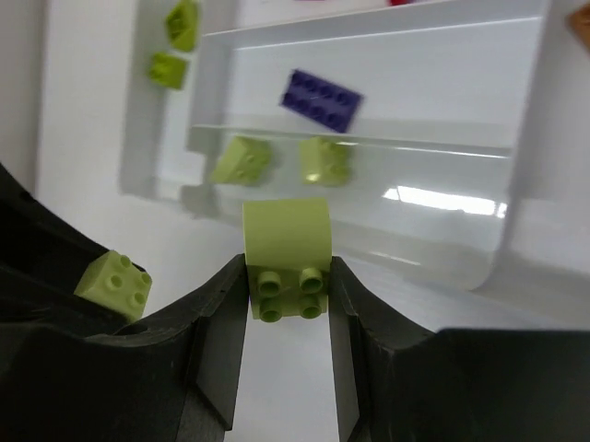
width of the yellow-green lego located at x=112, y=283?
Around 3.9 centimetres across.
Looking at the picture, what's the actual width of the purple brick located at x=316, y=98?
My estimate is 2.9 centimetres.
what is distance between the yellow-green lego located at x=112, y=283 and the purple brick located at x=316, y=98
About 18.8 centimetres apart.
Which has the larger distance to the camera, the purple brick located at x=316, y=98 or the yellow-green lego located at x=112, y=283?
I think the purple brick.
